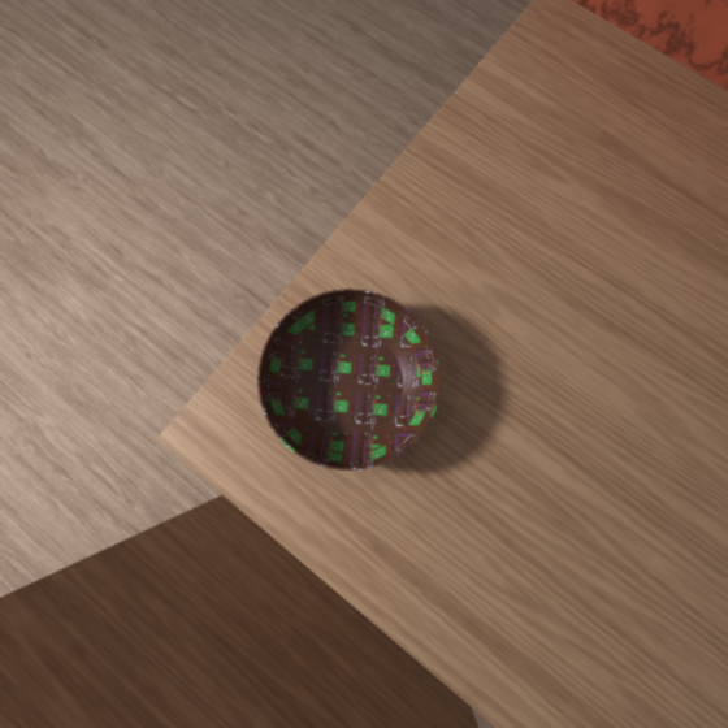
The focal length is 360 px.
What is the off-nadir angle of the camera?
roughly 10°
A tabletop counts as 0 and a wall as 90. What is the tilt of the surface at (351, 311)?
roughly 53°
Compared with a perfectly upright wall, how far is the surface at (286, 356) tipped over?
roughly 41°
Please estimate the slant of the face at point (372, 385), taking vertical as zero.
roughly 90°
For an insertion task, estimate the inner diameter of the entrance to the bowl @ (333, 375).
roughly 23.9 centimeters
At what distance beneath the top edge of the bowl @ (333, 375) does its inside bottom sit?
roughly 7.0 centimeters
